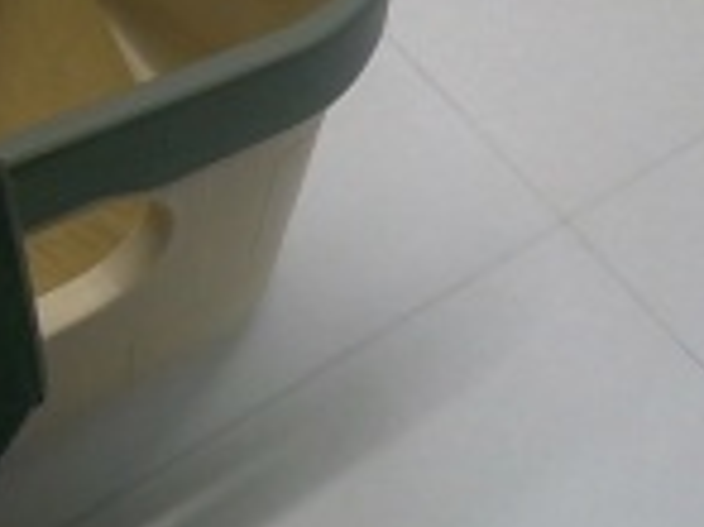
From where this photo was taken, how far away is point (342, 510)? Reply in plain English. Answer: Depth: 0.189 metres.
Figure out the depth difference between point (500, 155) and the closer point (136, 519)
Reply in plain English. Answer: Approximately 0.066 metres.
Which one is closer to the lens, point (500, 423) or point (79, 376), in this image? Reply in plain English. Answer: Point (79, 376) is the nearer one.
